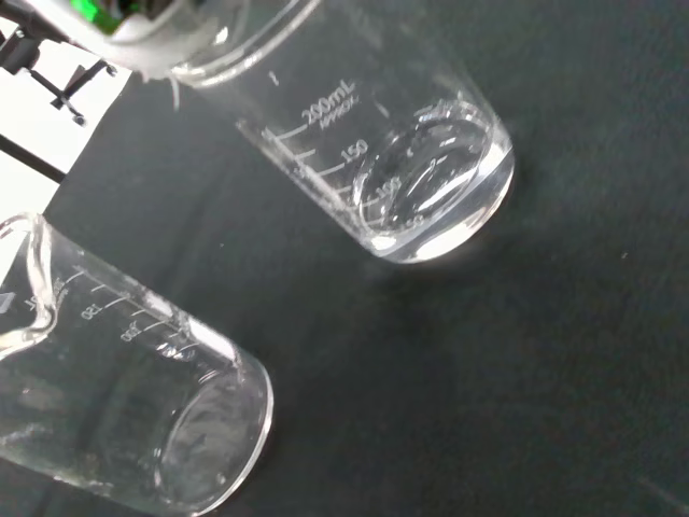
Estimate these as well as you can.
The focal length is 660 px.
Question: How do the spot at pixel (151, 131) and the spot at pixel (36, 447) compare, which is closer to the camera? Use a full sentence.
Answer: Of the spot at pixel (151, 131) and the spot at pixel (36, 447), the lower depth value goes to the spot at pixel (36, 447).

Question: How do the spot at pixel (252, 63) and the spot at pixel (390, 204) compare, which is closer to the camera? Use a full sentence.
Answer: Of the spot at pixel (252, 63) and the spot at pixel (390, 204), the lower depth value goes to the spot at pixel (252, 63).

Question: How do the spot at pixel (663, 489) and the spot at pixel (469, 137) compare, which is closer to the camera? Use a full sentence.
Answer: Of the spot at pixel (663, 489) and the spot at pixel (469, 137), the lower depth value goes to the spot at pixel (663, 489).

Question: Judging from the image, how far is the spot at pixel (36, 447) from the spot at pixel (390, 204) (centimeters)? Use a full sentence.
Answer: The spot at pixel (36, 447) and the spot at pixel (390, 204) sit about 12.2 centimeters from each other.

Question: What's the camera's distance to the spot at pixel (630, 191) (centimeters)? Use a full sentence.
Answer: Relative to the camera, the spot at pixel (630, 191) sits at a depth of 19.1 centimeters.

